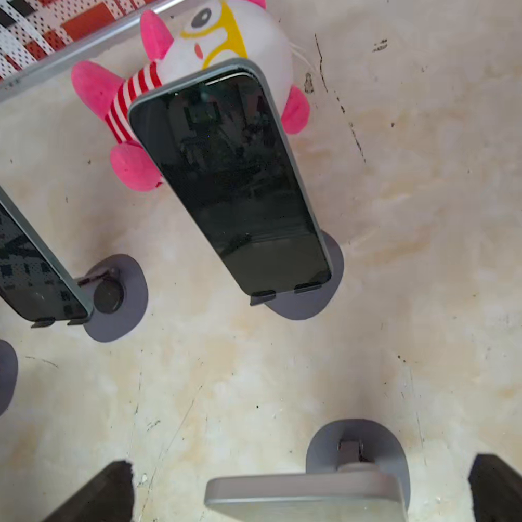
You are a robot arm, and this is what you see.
What 3D move in camera directions (left/right, up/down, forward/back) takes the grey stand near (115,282) to the position of the phone near (205,124)?
[1] left 0.147 m; up 0.070 m; back 0.191 m [2] right 0.147 m; up 0.070 m; back 0.191 m [3] right 0.147 m; down 0.070 m; back 0.191 m [4] left 0.147 m; down 0.070 m; back 0.191 m
Answer: [2] right 0.147 m; up 0.070 m; back 0.191 m
gripper needs to avoid the plush toy — move left or right?
[1] right [2] left
Answer: [1] right
Assuming the phone stays put, should the plush toy be carried down or up in the picture to reach it?
[1] up [2] down
Answer: [2] down
In this wrist-camera image, is the phone closer to the camera than the plush toy or farther from it?
[1] closer [2] farther
Answer: [1] closer
